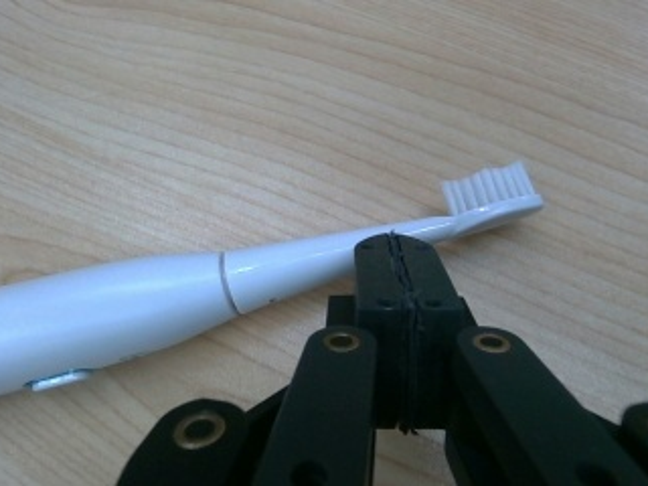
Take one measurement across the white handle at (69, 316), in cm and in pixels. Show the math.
Actual size: about 2.5 cm
Opposite edges: (60, 273), (83, 374)
Size in the image = sqrt((83 - 60)^2 + (374 - 273)^2) = 104 px
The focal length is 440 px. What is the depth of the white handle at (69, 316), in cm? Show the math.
Depth = focal length * actual size / size in the image = 440 * 2.5 / 104 = 10.6 cm
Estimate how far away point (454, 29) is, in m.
0.153
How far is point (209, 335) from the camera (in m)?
0.115
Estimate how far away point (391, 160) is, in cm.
13.3
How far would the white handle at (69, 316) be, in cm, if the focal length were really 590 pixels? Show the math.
Depth = focal length * actual size / size in the image = 590 * 2.5 / 104 = 14.2 cm
